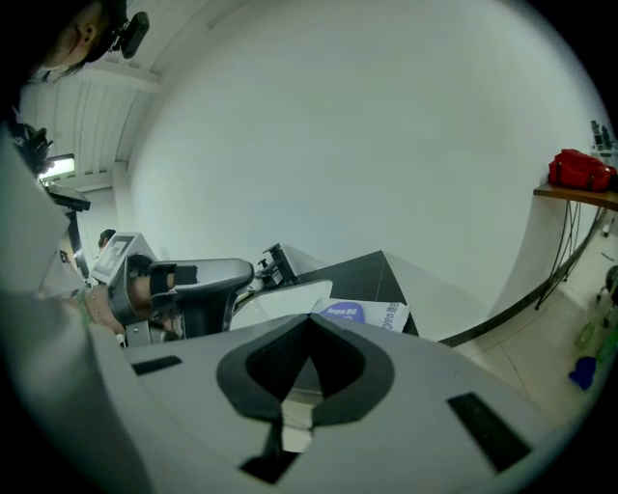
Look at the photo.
Input: what depth is the surface at (355, 167) at
A rough figure will do.
Output: Approximately 19 inches
Input: what depth is the surface at (412, 271) at
A rough figure will do.
Output: Approximately 20 inches
Input: what depth is the surface at (268, 118) at
A rough figure will do.
Output: Approximately 20 inches
Input: what depth is the surface at (339, 303) at
A rough figure will do.
Output: Approximately 12 inches
Input: what depth is the surface at (405, 168) at
A rough figure will do.
Output: Approximately 17 inches
